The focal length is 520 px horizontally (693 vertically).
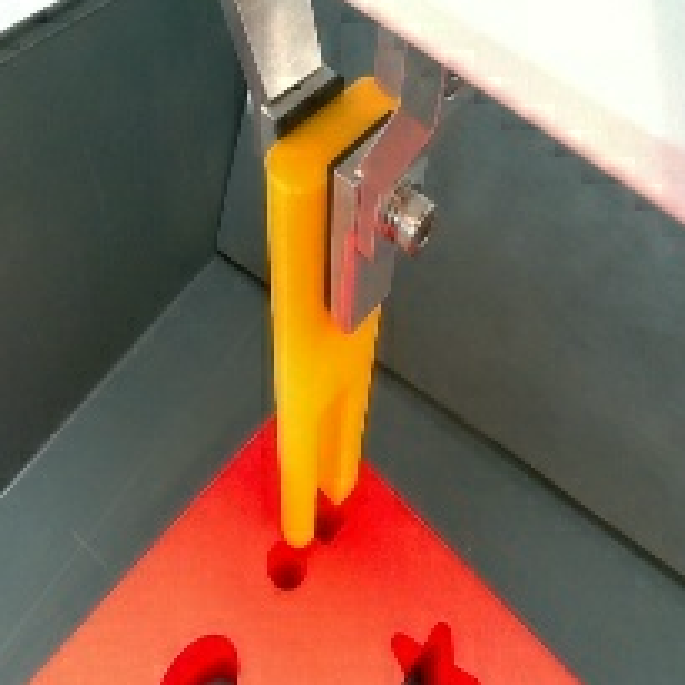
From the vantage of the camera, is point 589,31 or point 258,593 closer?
point 589,31

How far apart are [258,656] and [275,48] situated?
169mm

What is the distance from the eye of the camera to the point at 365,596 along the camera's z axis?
0.730ft

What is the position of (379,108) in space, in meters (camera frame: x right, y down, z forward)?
(0.009, -0.043, 0.130)

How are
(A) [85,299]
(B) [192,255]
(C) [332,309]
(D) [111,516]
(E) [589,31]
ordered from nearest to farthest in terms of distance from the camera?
1. (E) [589,31]
2. (C) [332,309]
3. (D) [111,516]
4. (A) [85,299]
5. (B) [192,255]

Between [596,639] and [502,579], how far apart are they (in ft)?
0.167

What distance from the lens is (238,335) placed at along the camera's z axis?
35.1 cm

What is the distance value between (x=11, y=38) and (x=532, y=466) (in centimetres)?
32.7

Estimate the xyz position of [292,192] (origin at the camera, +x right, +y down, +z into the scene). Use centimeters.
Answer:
(-1.2, -2.6, 11.9)

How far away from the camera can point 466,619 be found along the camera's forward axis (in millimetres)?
223

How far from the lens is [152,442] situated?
302mm

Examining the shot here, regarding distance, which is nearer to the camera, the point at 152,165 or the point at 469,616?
the point at 469,616

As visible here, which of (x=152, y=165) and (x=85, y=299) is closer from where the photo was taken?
(x=85, y=299)

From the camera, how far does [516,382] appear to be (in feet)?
1.054

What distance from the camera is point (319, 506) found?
0.801 feet

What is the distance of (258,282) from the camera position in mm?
380

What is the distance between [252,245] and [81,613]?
212 mm

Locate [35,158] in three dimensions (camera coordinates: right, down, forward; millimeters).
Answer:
(-157, -71, 257)

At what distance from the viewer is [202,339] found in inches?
13.65

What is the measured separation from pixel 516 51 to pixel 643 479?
0.284 metres

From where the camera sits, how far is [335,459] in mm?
210

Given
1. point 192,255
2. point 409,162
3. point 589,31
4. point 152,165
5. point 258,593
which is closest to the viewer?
point 589,31

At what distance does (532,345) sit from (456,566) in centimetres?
12.7
